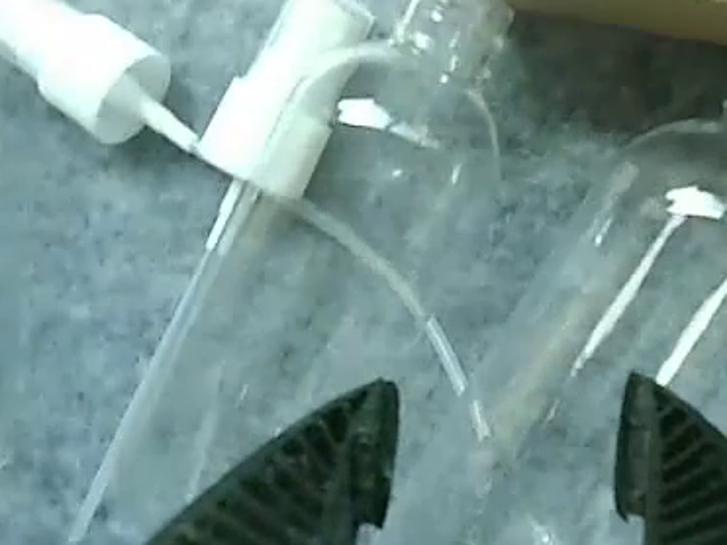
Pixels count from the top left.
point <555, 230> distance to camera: 17.3 centimeters
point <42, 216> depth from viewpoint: 22.5 centimeters
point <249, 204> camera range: 20.1 centimeters
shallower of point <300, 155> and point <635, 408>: point <635, 408>
